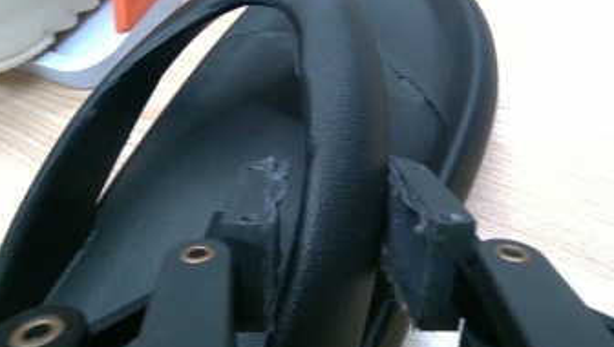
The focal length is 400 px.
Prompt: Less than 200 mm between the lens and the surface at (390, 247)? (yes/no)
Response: Yes

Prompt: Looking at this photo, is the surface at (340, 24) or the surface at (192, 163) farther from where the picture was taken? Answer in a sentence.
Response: Between the surface at (340, 24) and the surface at (192, 163), the greater distance from the camera belongs to the surface at (192, 163).

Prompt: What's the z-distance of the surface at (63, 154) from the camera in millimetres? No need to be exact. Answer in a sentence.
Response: The photo places the surface at (63, 154) at a depth of 136 mm.

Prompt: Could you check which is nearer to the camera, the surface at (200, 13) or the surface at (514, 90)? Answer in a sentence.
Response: Of the surface at (200, 13) and the surface at (514, 90), the lower depth value goes to the surface at (200, 13).

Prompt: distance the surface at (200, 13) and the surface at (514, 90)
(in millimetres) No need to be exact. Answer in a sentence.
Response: The surface at (200, 13) and the surface at (514, 90) are 117 mm apart.

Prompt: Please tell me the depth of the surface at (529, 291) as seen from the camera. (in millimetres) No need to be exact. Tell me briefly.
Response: The surface at (529, 291) sits 61 mm from the camera.

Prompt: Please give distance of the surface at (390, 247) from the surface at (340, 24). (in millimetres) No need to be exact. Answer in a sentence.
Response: The straight-line distance between the surface at (390, 247) and the surface at (340, 24) is 53 mm.

